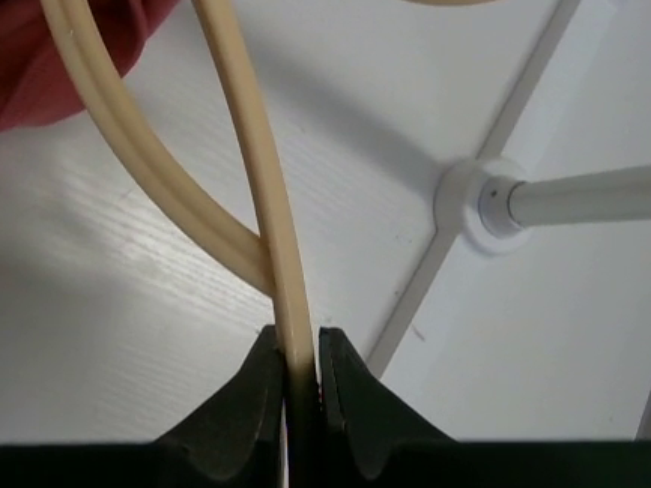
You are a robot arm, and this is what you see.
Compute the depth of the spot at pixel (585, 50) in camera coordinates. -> 0.387 m
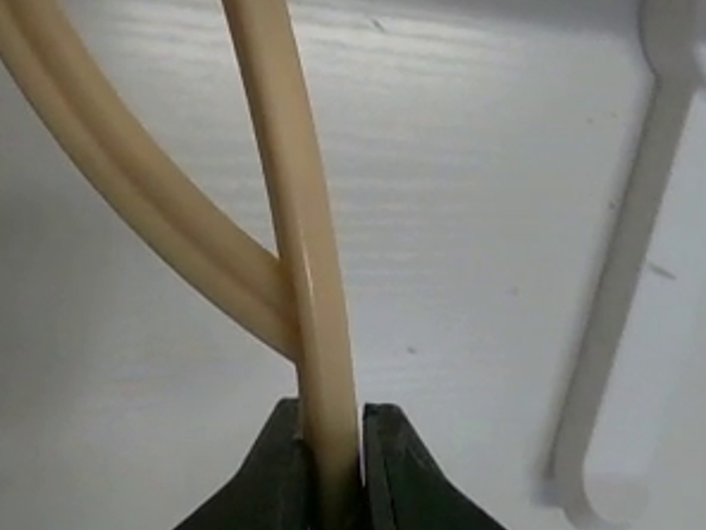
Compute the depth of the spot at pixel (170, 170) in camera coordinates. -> 0.115 m
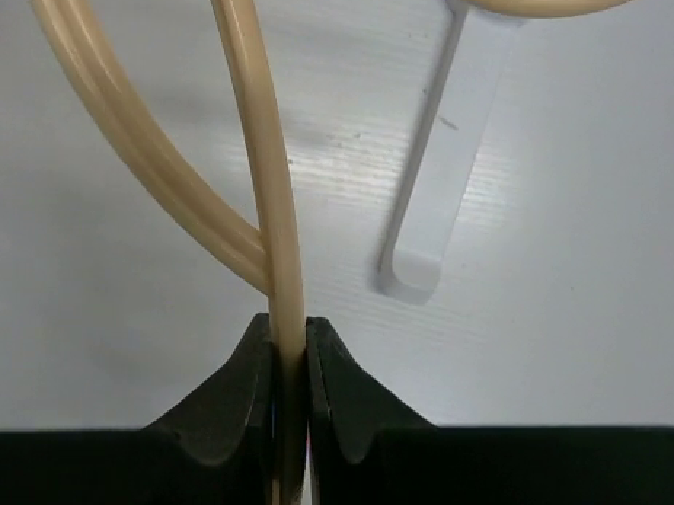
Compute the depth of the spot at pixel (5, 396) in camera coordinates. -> 0.321 m
